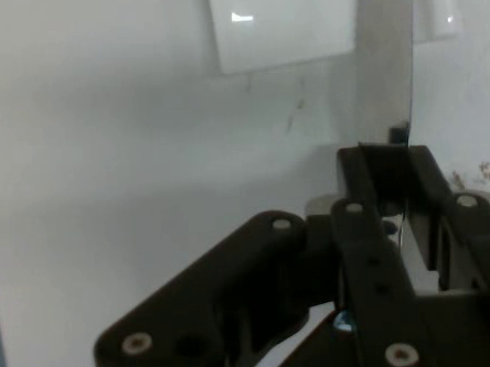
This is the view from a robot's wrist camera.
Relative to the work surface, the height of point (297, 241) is 81 mm.
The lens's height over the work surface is 215 mm.
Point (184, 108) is 0 mm above the work surface.
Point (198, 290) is 104 mm above the work surface.
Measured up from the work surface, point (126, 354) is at 123 mm.
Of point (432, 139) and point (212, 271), point (212, 271) is higher.
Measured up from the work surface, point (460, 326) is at 107 mm.
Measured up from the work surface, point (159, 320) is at 114 mm.
